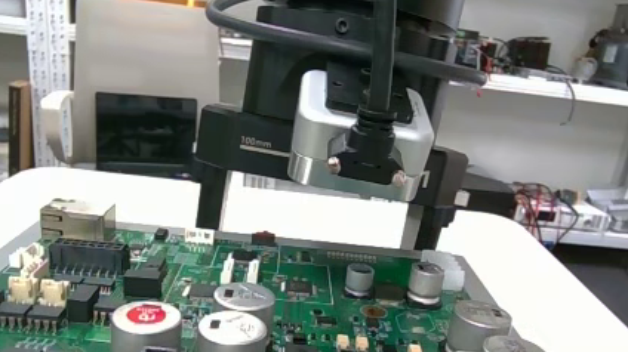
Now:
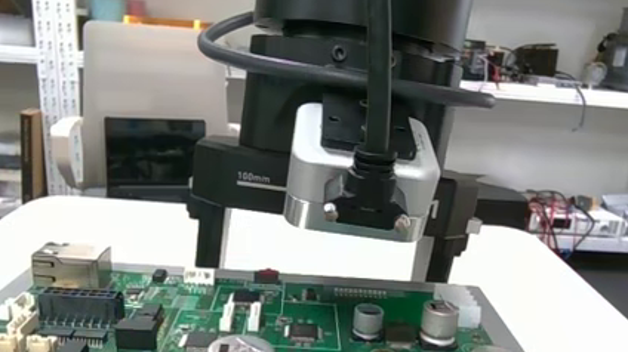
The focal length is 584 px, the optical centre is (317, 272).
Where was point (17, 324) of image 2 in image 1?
[29, 270]
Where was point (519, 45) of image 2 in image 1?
[512, 37]
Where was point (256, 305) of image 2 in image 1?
[255, 262]
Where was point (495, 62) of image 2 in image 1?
[487, 53]
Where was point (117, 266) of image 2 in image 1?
[121, 225]
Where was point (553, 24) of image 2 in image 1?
[546, 17]
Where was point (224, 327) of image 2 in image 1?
[225, 280]
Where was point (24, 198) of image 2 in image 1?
[11, 171]
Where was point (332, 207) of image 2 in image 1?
[336, 161]
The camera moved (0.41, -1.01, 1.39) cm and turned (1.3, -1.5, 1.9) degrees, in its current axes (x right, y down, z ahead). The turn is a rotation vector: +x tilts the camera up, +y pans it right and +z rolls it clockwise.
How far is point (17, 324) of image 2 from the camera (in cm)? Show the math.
Match in image 1: (29, 270)
Lens distortion: small
With the camera's turn undone = (29, 270) rotated by (-1.3, 1.5, -1.9) degrees = (48, 292)
Parallax in y = 292 - 324 = -32 px
Pixels from centre = 292 - 272 = 20 px
Depth = (focal length × move down - pixels from centre × move ahead) / parallax = (584 × (-1.01) - 20 × 1.39) / (-32) = (-589.84 - 27.8) / (-32) = -617.64 / (-32) = 19.3 cm
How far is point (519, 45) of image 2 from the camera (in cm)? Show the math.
Match in image 1: (512, 37)
Lens distortion: small
With the camera's turn undone = (512, 37) rotated by (-1.3, 1.5, -1.9) degrees = (520, 44)
Parallax in x = 520 - 519 = 1 px, too small to triangulate
Depth by eye ≈ 277.6 cm
